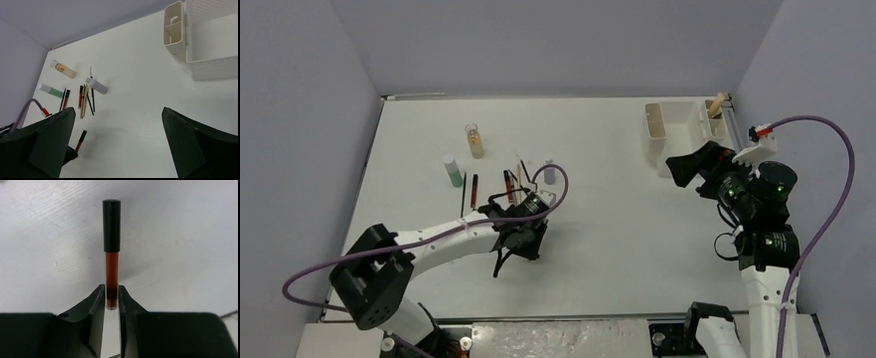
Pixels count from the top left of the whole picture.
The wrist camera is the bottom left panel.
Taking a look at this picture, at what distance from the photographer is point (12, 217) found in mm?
135

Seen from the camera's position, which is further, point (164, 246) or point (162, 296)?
point (162, 296)

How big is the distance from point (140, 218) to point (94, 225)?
4.8cm

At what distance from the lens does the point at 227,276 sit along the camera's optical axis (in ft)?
0.641

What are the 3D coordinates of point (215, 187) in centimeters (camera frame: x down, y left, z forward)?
(-8.5, -9.8, 14.4)

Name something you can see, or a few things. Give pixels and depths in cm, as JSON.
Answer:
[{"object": "red tube", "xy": [111, 267], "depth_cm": 12.4}]

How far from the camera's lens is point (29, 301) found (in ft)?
0.580

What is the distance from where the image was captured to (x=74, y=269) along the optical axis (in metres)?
0.165

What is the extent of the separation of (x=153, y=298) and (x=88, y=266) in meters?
0.097

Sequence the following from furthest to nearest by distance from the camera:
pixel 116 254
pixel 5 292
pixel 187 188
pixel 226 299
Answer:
pixel 226 299 > pixel 5 292 > pixel 187 188 > pixel 116 254

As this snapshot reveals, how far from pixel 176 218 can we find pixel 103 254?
8.8 centimetres

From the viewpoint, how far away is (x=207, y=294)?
0.205 metres

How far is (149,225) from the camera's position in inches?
6.04

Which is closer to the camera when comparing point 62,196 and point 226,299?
point 62,196

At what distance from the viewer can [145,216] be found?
149 millimetres

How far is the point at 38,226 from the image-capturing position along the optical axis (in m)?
0.141

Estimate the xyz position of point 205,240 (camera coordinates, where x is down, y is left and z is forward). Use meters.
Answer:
(-0.037, -0.102, 0.168)

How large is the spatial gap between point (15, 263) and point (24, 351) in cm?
15.7
